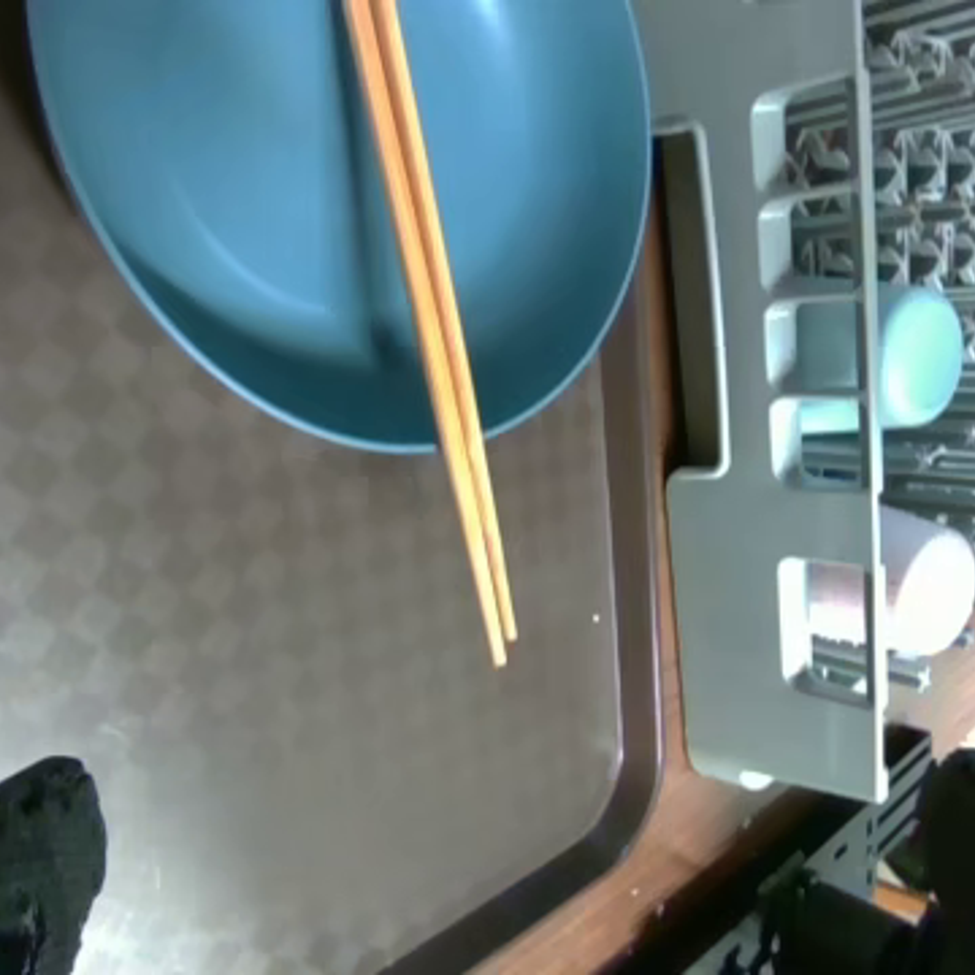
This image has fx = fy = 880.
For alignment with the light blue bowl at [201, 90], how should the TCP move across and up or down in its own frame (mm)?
left 87; up 64
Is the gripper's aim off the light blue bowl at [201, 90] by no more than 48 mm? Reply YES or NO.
NO
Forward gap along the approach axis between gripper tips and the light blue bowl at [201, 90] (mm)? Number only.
206
